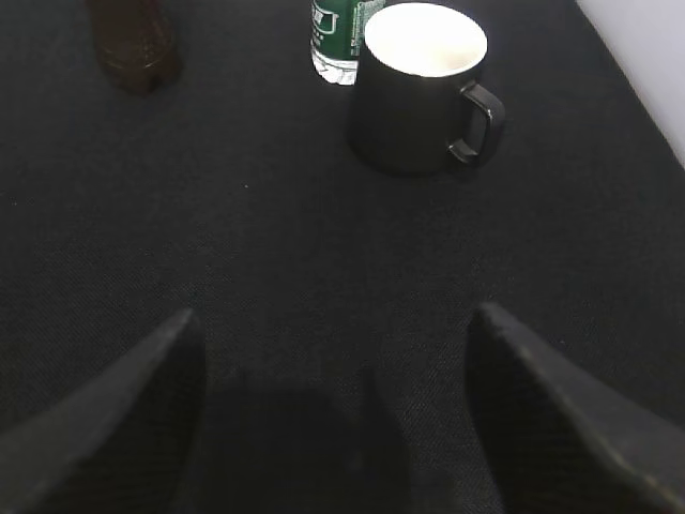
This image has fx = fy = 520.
> Depth reading at the surface at (138, 152) in mm?
~344 mm
> What's the camera's distance to the dark mug seen at (420, 87) in mm?
~295 mm
> Give me the depth of the surface at (615, 179). Measure in mm.
~340 mm
> Can you tell me which is farther away, the surface at (602, 329) or the surface at (444, 469)?
The surface at (602, 329)
> Of the surface at (283, 16) and the surface at (276, 368), which one is farther from the camera?
The surface at (283, 16)
> How far away from the viewer does the surface at (387, 271) sit in mm?
~296 mm
> Determine the distance from the dark mug seen at (420, 87) to the surface at (602, 329). Measure in mm.
~163 mm
